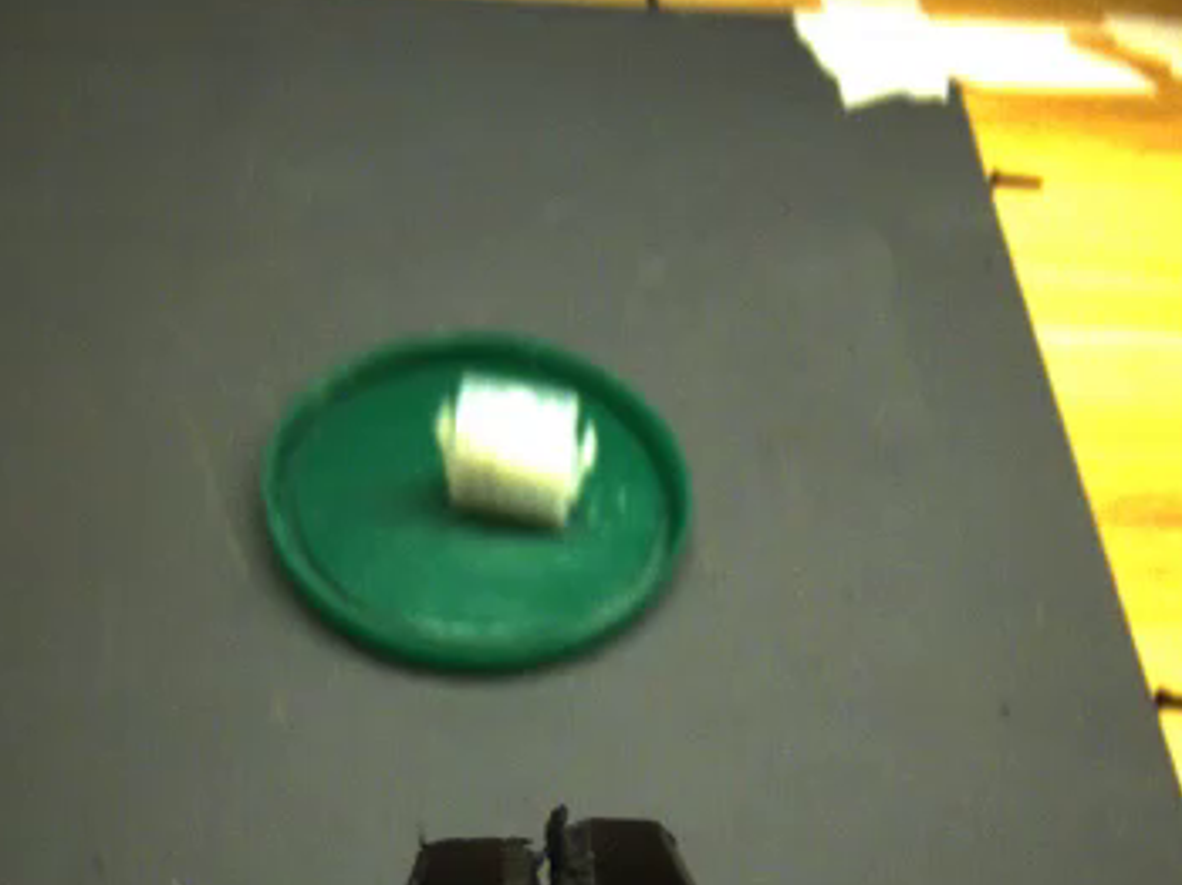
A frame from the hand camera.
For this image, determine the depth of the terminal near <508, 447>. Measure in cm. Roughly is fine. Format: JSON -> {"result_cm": 40}
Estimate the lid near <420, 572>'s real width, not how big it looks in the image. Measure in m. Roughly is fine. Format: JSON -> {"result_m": 0.08}
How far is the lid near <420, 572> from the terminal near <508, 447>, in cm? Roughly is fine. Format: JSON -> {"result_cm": 3}
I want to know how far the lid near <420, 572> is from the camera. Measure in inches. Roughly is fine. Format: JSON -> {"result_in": 16}
